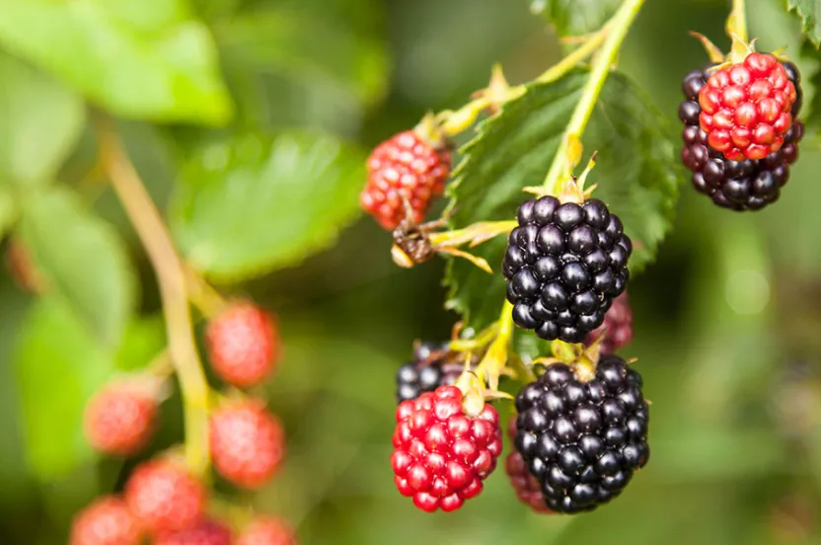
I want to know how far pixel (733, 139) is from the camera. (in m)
0.163 m
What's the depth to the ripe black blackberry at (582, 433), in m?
0.165 m
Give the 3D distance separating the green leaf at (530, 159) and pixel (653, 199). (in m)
0.020 m
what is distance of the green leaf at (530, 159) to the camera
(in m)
0.179 m
